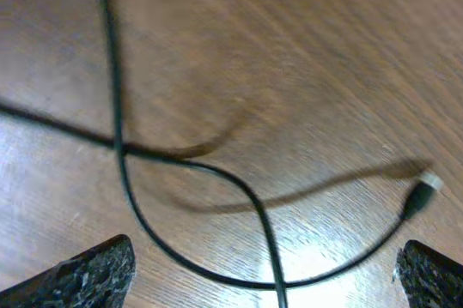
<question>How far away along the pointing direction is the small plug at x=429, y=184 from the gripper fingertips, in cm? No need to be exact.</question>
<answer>Looks like 5 centimetres.</answer>
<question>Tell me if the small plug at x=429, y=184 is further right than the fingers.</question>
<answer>yep</answer>
